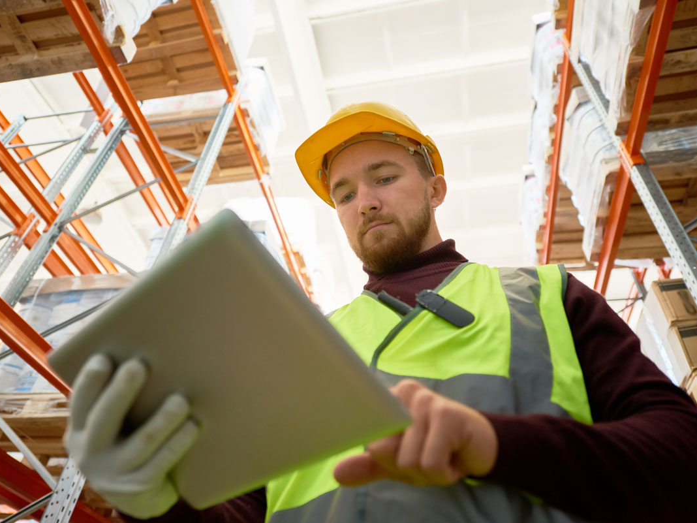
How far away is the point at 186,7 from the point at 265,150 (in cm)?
200

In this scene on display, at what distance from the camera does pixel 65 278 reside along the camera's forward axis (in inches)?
178

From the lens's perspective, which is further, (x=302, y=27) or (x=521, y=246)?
(x=521, y=246)

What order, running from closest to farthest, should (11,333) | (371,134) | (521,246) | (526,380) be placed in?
(526,380) → (371,134) → (11,333) → (521,246)

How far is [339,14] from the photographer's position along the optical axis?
9.08 m

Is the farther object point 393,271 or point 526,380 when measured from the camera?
point 393,271

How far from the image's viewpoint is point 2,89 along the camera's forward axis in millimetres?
9034

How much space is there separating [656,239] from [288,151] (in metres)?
7.77

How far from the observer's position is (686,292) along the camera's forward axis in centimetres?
408

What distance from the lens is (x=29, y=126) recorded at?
9854 millimetres

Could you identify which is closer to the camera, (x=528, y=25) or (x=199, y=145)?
(x=199, y=145)

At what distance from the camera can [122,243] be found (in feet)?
40.2

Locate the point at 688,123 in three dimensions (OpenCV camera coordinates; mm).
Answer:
(2634, -1069, 3916)

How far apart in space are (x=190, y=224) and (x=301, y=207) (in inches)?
142

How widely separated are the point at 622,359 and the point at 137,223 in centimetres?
1286

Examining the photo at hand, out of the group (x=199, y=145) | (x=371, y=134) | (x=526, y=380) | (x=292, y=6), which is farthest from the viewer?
(x=292, y=6)

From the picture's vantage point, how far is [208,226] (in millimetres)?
788

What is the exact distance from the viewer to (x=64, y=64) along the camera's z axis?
3.95 meters

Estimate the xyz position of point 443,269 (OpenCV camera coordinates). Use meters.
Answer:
(0.36, 0.03, 1.89)

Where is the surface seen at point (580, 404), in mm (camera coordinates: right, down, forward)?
(573, 353, 1240)

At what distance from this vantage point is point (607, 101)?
4.31 m

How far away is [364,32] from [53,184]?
6329mm

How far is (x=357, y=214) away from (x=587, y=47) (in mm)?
3447
